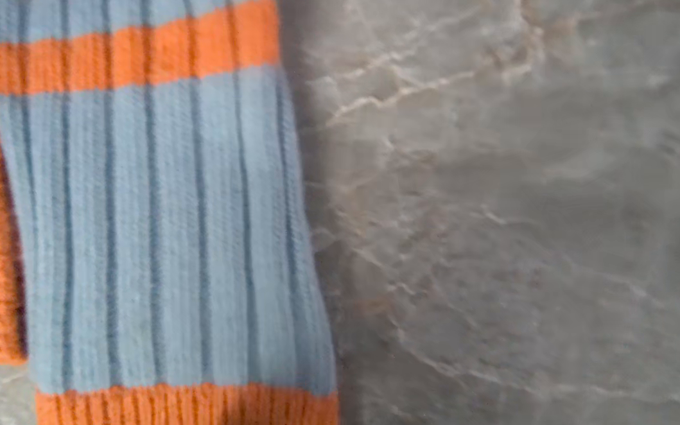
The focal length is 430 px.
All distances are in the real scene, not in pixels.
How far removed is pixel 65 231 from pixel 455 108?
8.4 centimetres

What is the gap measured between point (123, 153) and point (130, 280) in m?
0.025

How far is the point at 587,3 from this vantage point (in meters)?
0.082

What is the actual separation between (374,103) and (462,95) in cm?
1.6

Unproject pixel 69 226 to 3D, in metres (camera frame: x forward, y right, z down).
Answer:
(0.089, -0.059, 0.003)

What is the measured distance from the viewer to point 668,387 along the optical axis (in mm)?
91

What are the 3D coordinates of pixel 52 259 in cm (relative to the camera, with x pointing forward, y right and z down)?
(8.8, -6.3, 0.9)

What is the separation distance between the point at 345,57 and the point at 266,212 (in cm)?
3.2

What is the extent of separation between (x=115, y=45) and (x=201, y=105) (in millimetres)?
22

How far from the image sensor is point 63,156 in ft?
0.285

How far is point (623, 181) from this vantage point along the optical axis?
8.6cm

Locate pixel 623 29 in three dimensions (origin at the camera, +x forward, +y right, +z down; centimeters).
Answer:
(8.3, 5.0, -3.0)

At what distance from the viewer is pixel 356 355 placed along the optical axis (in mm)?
94

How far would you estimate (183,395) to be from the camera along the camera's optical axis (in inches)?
3.51

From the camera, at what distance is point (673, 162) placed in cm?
8.5

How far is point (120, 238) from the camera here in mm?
87

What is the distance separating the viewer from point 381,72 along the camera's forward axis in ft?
0.283

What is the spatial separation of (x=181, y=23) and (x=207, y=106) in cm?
1.6
